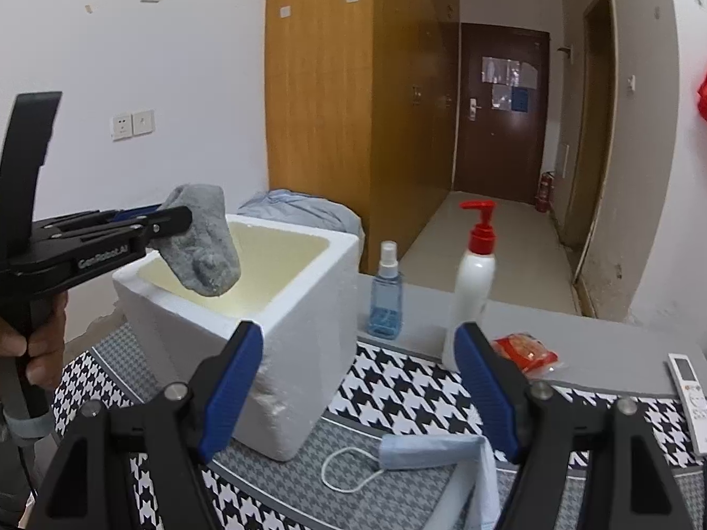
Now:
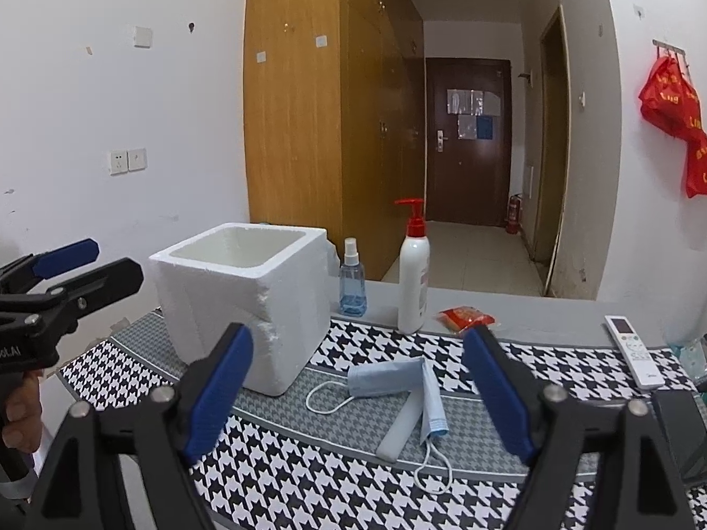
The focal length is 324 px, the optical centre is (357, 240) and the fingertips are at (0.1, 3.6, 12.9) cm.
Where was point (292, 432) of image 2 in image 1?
[302, 516]
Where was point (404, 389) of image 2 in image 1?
[449, 463]
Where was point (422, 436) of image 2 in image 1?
out of view
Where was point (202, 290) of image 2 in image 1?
[176, 332]
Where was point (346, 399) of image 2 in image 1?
[374, 472]
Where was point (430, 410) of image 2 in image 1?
[484, 509]
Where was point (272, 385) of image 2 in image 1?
[277, 453]
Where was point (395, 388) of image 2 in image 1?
[438, 463]
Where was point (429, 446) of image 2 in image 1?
out of view
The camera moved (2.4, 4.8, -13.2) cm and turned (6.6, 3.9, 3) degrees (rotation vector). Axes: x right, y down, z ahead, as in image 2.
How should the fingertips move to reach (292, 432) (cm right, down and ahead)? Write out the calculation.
In image 1: (302, 516)
Lens distortion: too large to triangulate
Estimated depth: about 29.3 cm
Right of the camera: about -6.9 cm
Down from the camera: about 20.3 cm
Offset = (right, down, depth) - fingertips = (-6.9, 20.3, 29.3) - (0.1, 3.6, 12.9) = (-7.0, 16.7, 16.4) cm
Would the fingertips close on that exact spot? no
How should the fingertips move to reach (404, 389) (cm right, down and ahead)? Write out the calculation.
In image 1: (449, 463)
Lens distortion: too large to triangulate
Estimated depth: about 34.3 cm
Right of the camera: about 5.4 cm
Down from the camera: about 17.3 cm
Offset = (right, down, depth) - fingertips = (5.4, 17.3, 34.3) - (0.1, 3.6, 12.9) = (5.3, 13.7, 21.4) cm
Would the fingertips close on that exact spot? no
